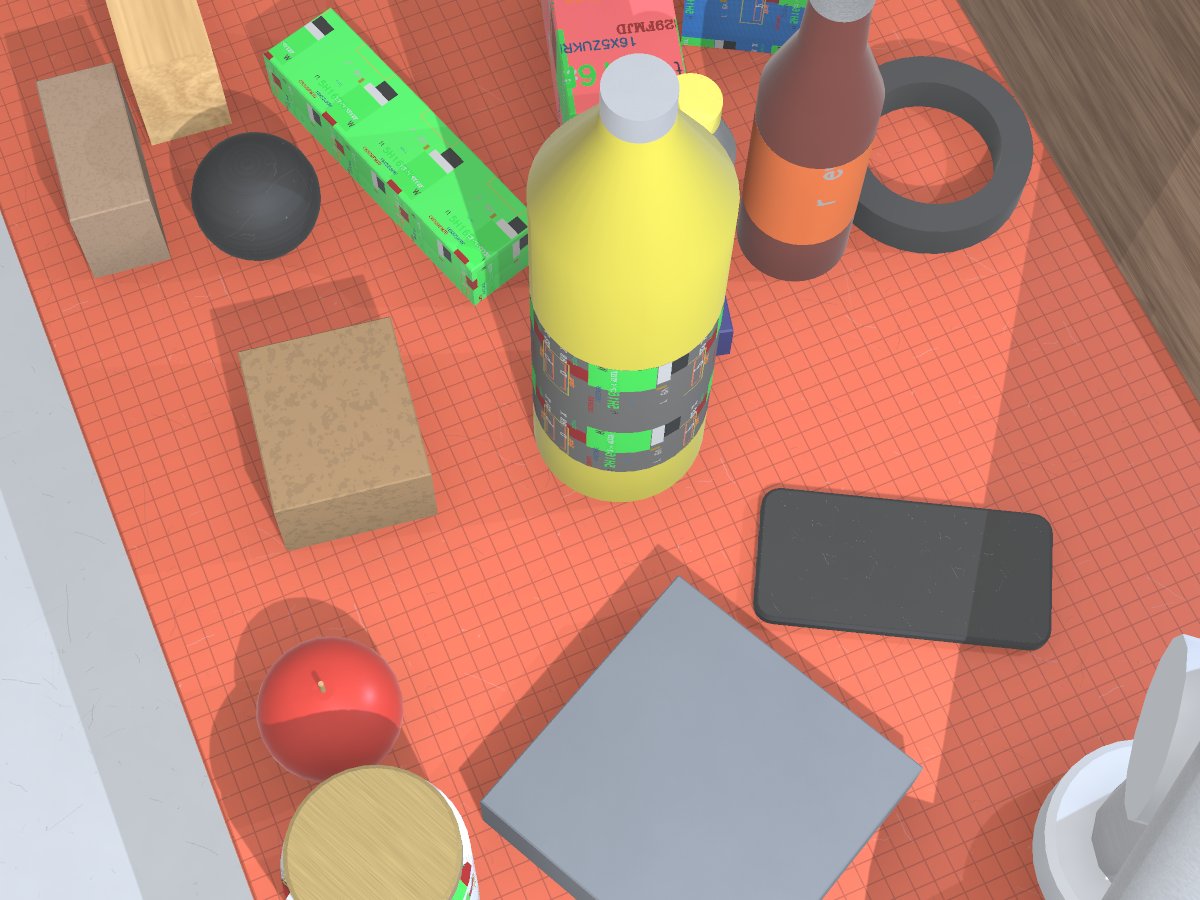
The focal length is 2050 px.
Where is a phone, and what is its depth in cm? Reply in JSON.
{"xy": [904, 569], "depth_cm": 102.1}
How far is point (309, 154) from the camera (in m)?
1.119
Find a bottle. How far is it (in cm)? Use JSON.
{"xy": [627, 284], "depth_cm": 82.7}
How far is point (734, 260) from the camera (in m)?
1.098
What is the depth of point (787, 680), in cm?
96.5
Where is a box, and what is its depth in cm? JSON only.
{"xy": [338, 433], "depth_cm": 99.5}
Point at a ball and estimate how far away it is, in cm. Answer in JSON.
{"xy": [256, 196], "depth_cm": 103.7}
